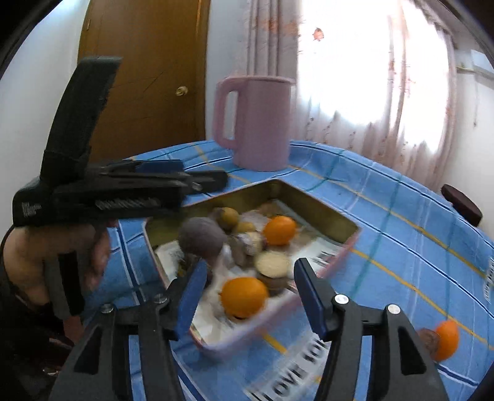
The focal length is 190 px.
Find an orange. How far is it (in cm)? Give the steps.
Location: (280, 229)
Endpoints: (263, 230), (295, 230)
Span in pixels = 295 - 263 = 32 px
Actual span ≈ 3.8 cm
Distance from the camera = focal length * actual span / span in pixels = 190 * 3.8 / 32 = 22.6 cm
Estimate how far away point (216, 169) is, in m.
0.41
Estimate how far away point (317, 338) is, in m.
0.13
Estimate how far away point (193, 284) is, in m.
0.09
